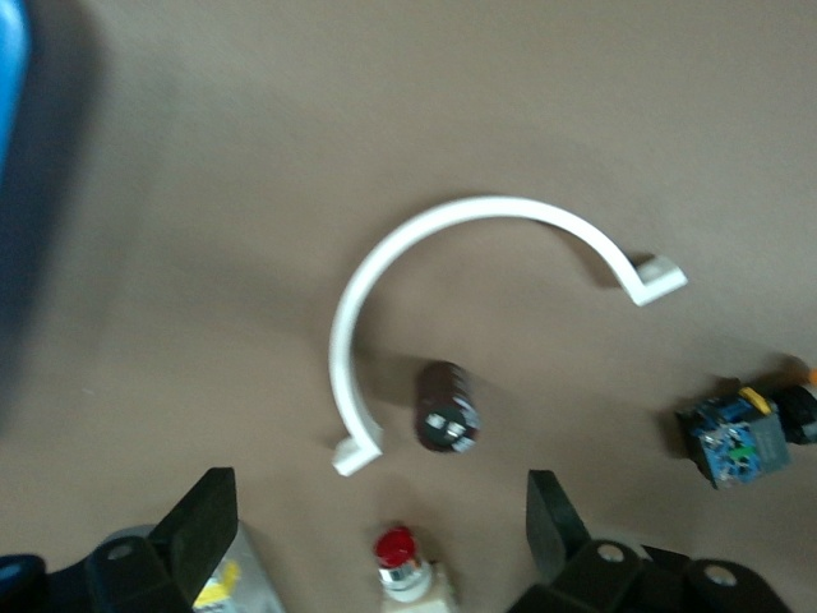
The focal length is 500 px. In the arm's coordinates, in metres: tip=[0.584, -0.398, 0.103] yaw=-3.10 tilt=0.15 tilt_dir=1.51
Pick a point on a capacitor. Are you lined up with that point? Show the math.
Capacitor: pixel (447, 420)
Spot straight below the gripper: (396, 380)
Error right in the image ≈ 0.025 m
Error up in the image ≈ -0.001 m
Image right, in the arm's axes = (cos(yaw), sin(yaw)) = (cos(-3.10), sin(-3.10)) = (-0.999, -0.042)
Image up, in the arm's axes = (-sin(yaw), cos(yaw)) = (0.042, -0.999)
Move = error right × image right + error up × image up = 0.025 × (-0.999, -0.042) + (-0.001) × (0.042, -0.999) = (-0.025, 0.000) m
New position = tip + move = (0.584, -0.398) + (-0.025, 0.000) = (0.559, -0.398) m
Length of the move = √((-0.025)² + 0.000²) = 0.025 m
Lined up (within 0.02 m)? 0.025 ≥ 0.02, so no
